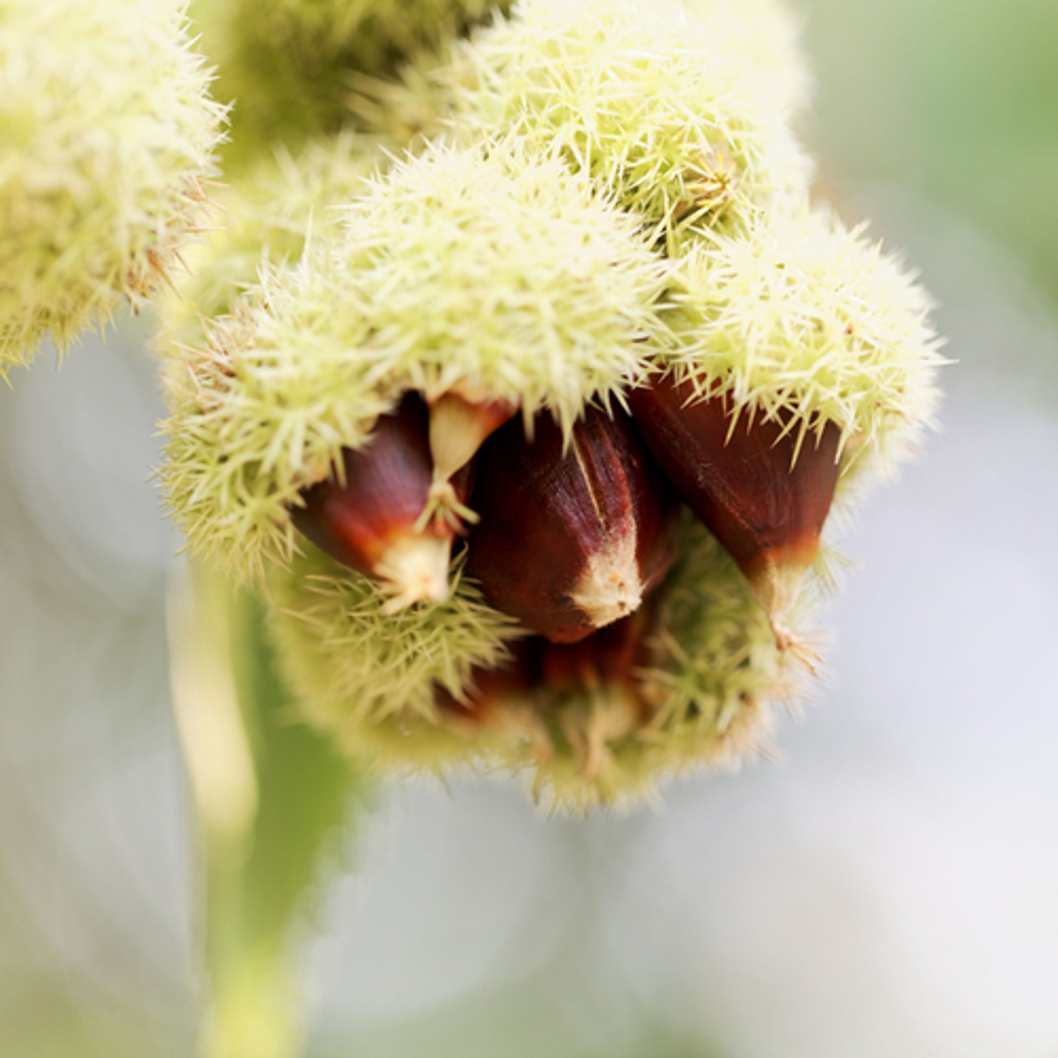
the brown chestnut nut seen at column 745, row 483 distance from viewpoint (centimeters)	14.6
